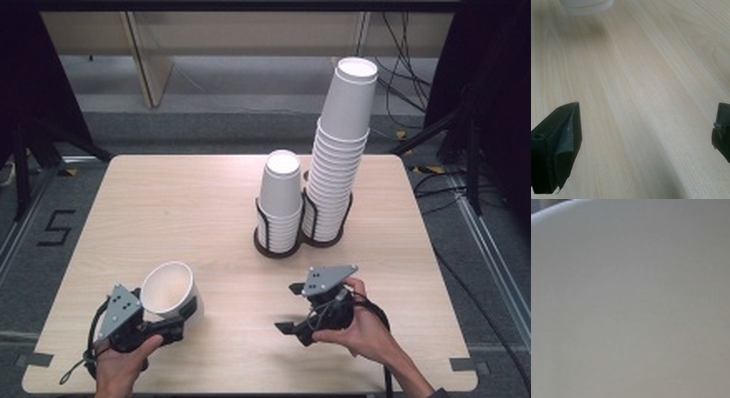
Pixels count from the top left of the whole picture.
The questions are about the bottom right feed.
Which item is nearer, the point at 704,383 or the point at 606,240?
the point at 606,240

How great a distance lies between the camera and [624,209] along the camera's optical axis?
118 millimetres

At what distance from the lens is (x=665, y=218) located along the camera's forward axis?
12.4 centimetres

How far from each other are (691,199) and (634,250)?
2.3 centimetres

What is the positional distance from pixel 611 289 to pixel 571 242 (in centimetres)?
2.3

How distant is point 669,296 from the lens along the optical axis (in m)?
0.136

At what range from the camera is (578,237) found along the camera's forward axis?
110 mm

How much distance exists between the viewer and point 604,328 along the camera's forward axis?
127 millimetres

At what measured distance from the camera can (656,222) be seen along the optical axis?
0.405 feet

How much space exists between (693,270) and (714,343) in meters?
0.030

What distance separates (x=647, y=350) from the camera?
142 mm

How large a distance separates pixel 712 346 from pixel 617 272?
47 mm

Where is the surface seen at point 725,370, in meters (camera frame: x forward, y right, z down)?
(0.148, 0.036, 0.027)

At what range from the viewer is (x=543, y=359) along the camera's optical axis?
104 millimetres

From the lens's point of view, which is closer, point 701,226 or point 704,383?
point 701,226

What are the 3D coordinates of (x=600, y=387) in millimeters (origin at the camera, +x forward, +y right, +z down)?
(132, -10, 29)

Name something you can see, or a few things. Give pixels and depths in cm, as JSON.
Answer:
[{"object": "cup", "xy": [725, 367], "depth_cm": 14.8}]
